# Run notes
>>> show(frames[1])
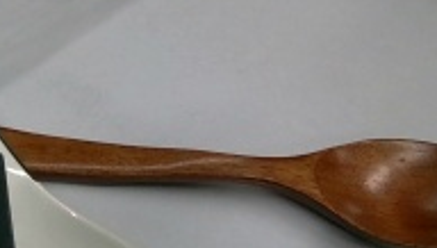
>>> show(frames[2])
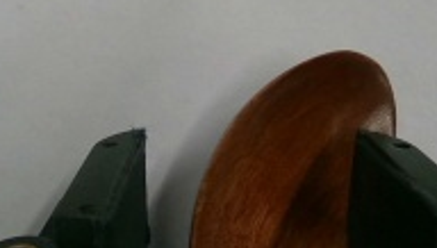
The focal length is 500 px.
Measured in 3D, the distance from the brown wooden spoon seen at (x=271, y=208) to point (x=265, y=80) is 4.6 centimetres.
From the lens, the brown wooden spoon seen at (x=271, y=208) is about 9.3 centimetres away.
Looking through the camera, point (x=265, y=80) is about 13.0 centimetres away.
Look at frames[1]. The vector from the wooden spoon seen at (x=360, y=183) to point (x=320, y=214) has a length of 1.7 centimetres.
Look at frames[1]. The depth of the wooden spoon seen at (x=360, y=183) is 15.9 centimetres.
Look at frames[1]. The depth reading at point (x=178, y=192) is 15.7 centimetres.
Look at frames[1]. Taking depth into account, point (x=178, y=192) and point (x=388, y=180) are 6.8 centimetres apart.
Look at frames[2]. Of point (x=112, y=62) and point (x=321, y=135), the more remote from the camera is point (x=112, y=62).
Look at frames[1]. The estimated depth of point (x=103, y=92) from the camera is 18.1 centimetres.
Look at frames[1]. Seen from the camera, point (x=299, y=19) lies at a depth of 23.0 centimetres.
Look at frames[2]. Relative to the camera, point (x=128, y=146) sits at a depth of 8.9 centimetres.
